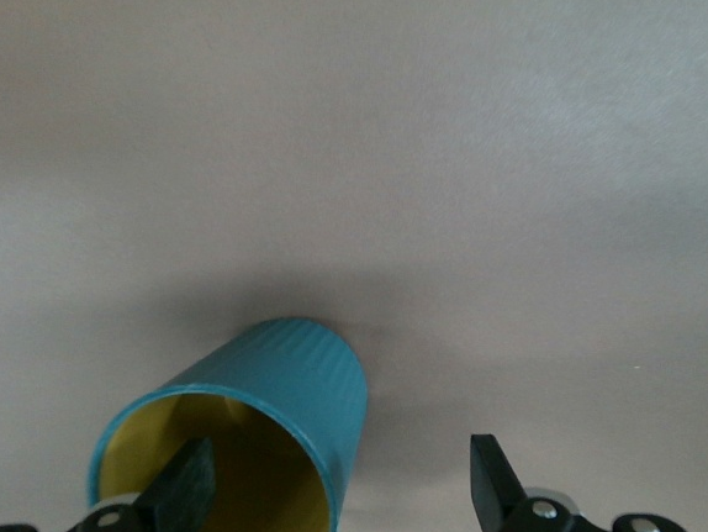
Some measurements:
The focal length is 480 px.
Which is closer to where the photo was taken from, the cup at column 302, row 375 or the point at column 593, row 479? the cup at column 302, row 375
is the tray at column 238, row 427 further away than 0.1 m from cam No tray in view, so I can't say.
